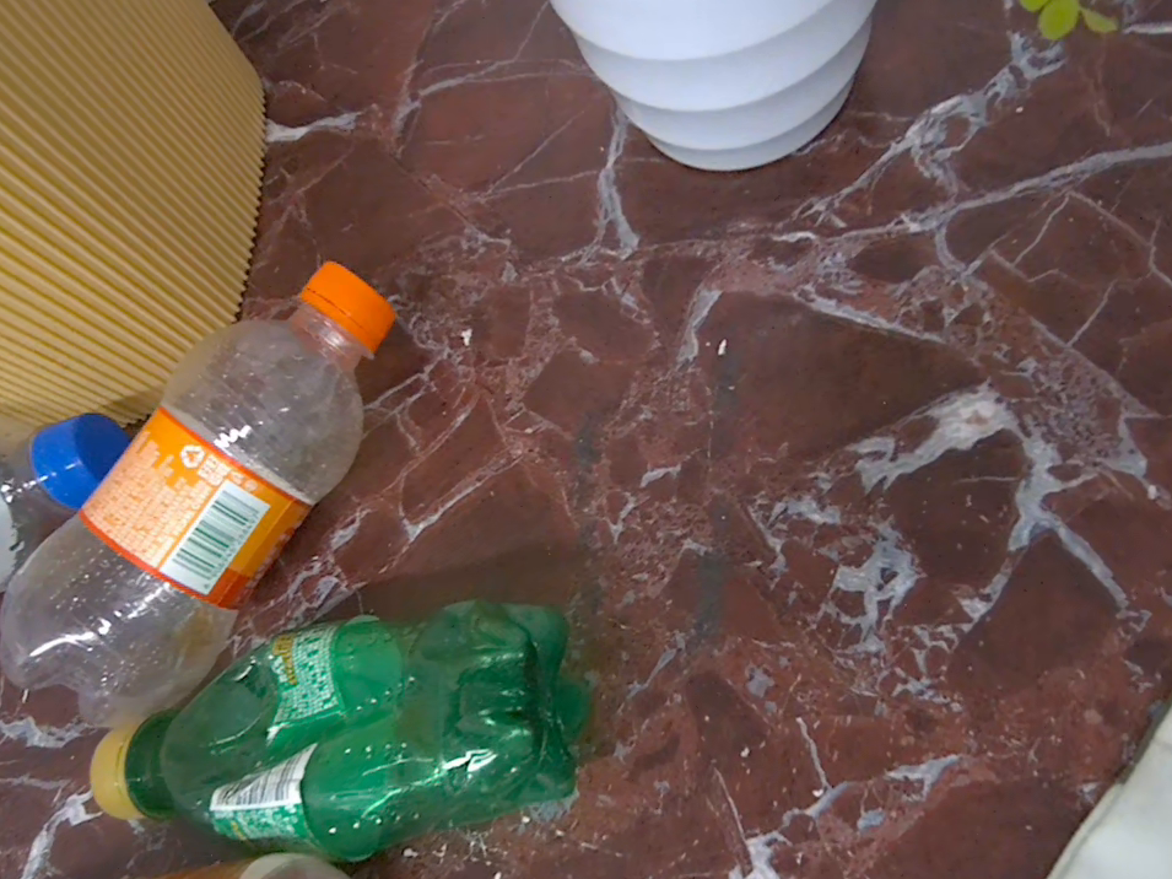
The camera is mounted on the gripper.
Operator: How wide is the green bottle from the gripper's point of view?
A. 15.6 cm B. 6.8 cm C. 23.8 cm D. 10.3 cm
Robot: B
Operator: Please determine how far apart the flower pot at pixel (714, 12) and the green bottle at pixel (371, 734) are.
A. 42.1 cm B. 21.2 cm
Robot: B
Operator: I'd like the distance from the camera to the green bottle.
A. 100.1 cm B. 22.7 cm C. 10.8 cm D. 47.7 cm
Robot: B
